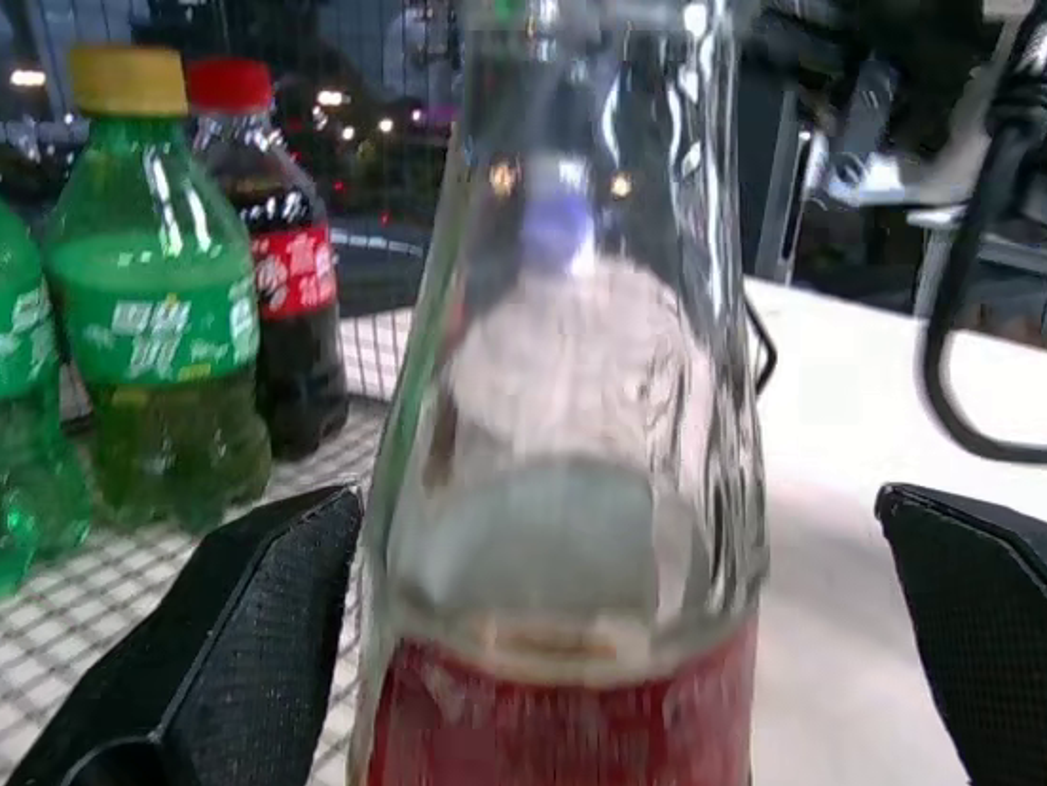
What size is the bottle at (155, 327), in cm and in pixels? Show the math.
Physical span ≈ 15.4 cm
Endpoints: (129, 49), (173, 517)
Span in the image = √((173 - 129)² + (517 - 49)²) = 470 px
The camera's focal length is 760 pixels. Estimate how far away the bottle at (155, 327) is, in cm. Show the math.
Distance from the camera = focal length × physical span / span in the image = 760 × 15.4 / 470 = 24.9 cm
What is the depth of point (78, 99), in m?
0.225
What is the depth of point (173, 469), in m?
0.265
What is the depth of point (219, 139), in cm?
28.6
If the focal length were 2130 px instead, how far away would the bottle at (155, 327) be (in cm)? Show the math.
Distance from the camera = focal length × physical span / span in the image = 2130 × 15.4 / 470 = 69.8 cm
